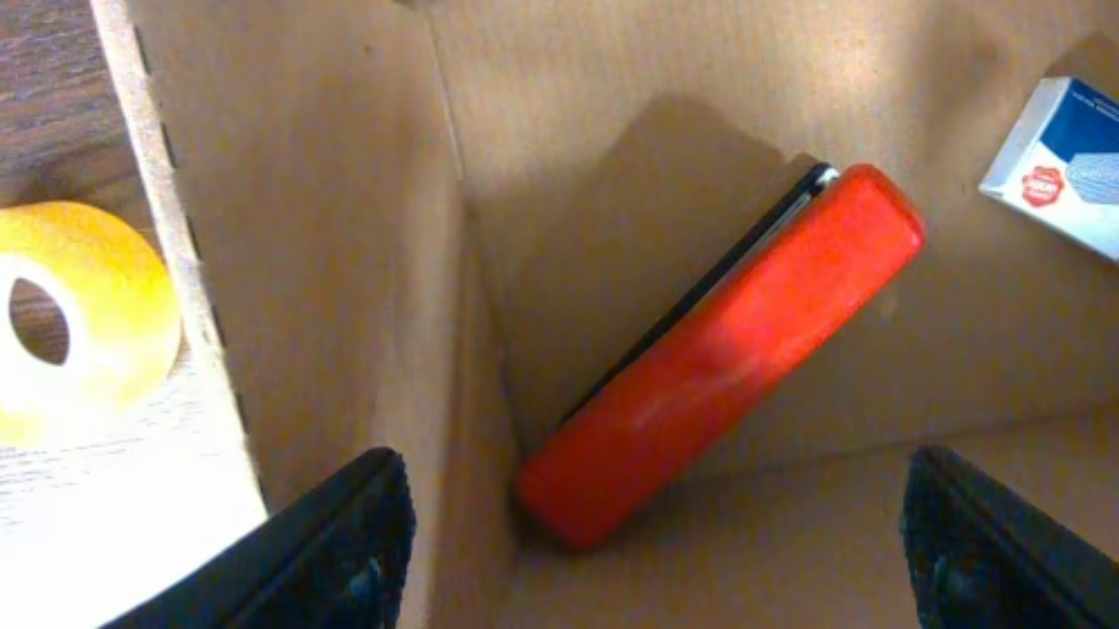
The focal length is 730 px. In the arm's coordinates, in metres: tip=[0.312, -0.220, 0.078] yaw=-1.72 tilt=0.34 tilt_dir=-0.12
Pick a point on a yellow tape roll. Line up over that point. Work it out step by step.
Yellow tape roll: at (23, 403)
Where the gripper would land: (665, 360)
Error right in the image ~ -0.150 m
Error up in the image ~ -0.018 m
Image right, in the arm's axes = (cos(yaw), sin(yaw)) = (cos(-1.72), sin(-1.72)) = (-0.149, -0.989)
Image up, in the arm's axes = (-sin(yaw), cos(yaw)) = (0.989, -0.149)
Move = error right * image right + error up * image up = -0.150 * (-0.149, -0.989) + (-0.018) * (0.989, -0.149) = (0.005, 0.151) m
Goal = tip + move = (0.312, -0.220) + (0.005, 0.151) = (0.317, -0.069) m
Length of the move = sqrt(0.005**2 + 0.151**2) = 0.151 m
Already lined up (within 0.02 m)? 0.151 >= 0.02, so no
